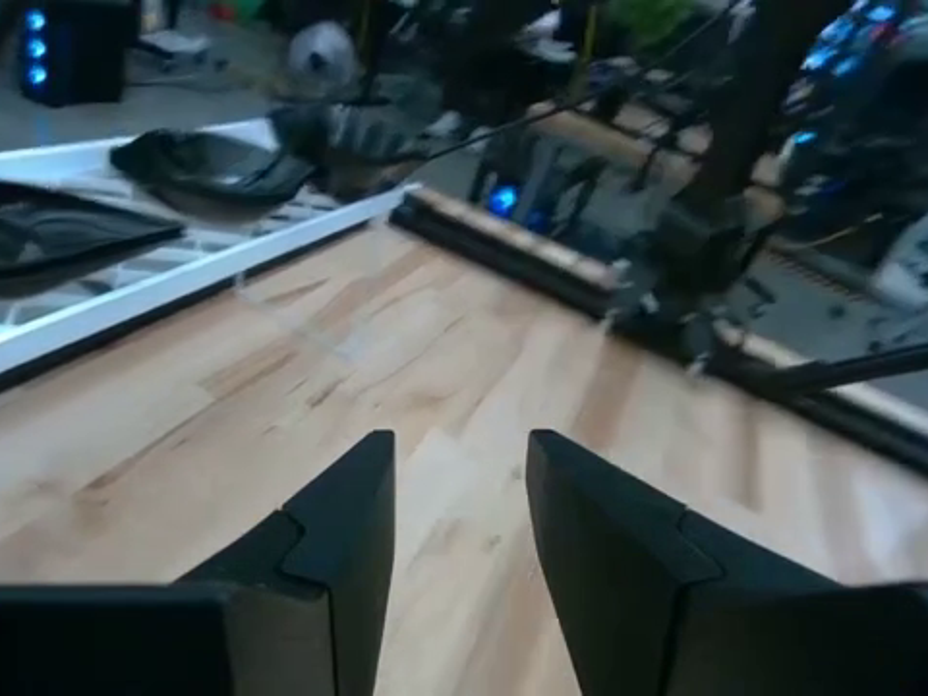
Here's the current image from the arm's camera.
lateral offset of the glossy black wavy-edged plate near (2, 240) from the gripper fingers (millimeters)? left 164 millimeters
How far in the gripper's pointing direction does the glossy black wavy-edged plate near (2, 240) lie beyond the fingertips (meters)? 0.139 meters
